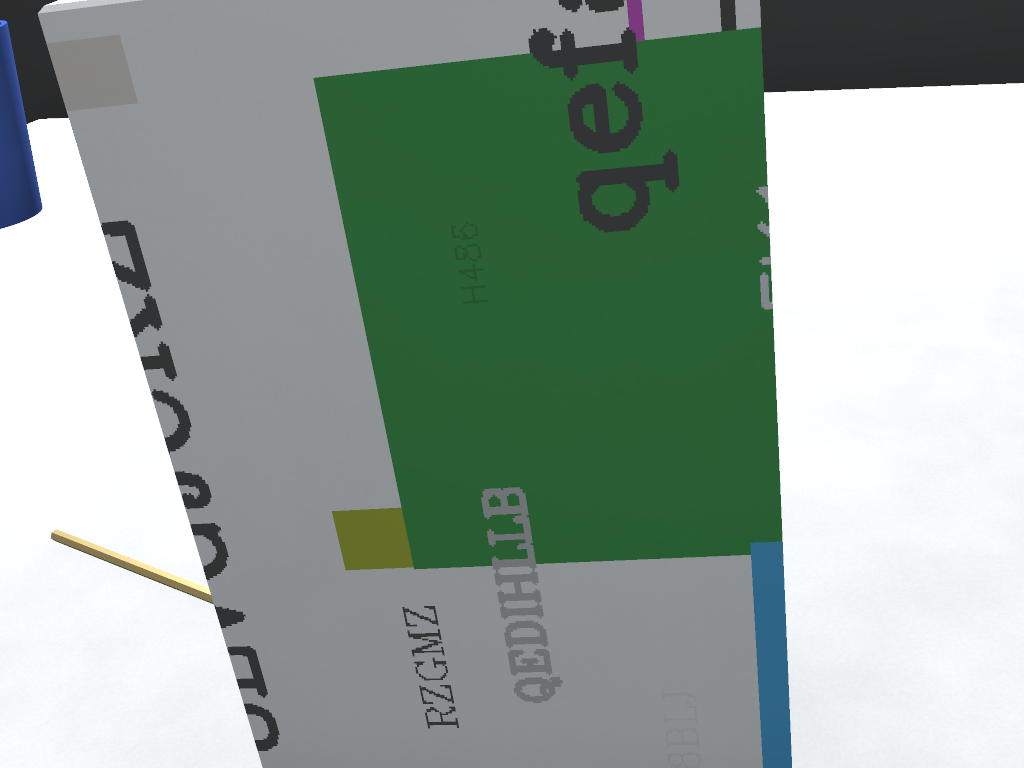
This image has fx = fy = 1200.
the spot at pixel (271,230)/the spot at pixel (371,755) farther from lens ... spot at pixel (371,755)
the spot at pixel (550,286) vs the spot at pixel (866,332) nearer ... spot at pixel (550,286)
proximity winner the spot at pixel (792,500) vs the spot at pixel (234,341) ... spot at pixel (234,341)
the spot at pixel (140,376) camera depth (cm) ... 46.4
